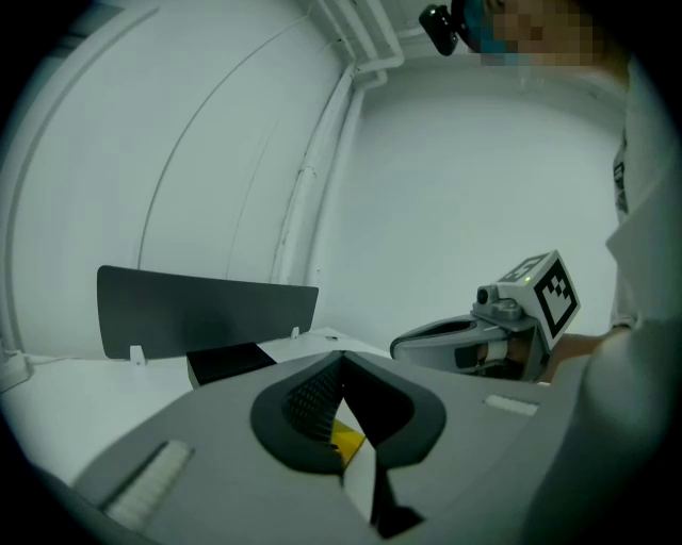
Question: Please report the distance between the lens and pixel (354,219).
A) 2.094 m B) 0.991 m C) 1.440 m D) 0.682 m
Answer: B)

Question: By what amount is pixel (368,274) deeper than pixel (200,297)?
A) 1.035 m B) 0.548 m C) 0.290 m
Answer: B)

Question: Which sits in front relative to the camera, pixel (238,251) or pixel (417,295)?
A) pixel (417,295) B) pixel (238,251)
Answer: B)

Question: Which of pixel (338,142) and pixel (420,293) is at the greater distance from the camera?
A) pixel (338,142) B) pixel (420,293)
Answer: A)

Question: Kindly provide the distance between pixel (200,297) and pixel (354,219).
A) 0.297 m B) 0.513 m C) 0.885 m D) 0.172 m
Answer: C)

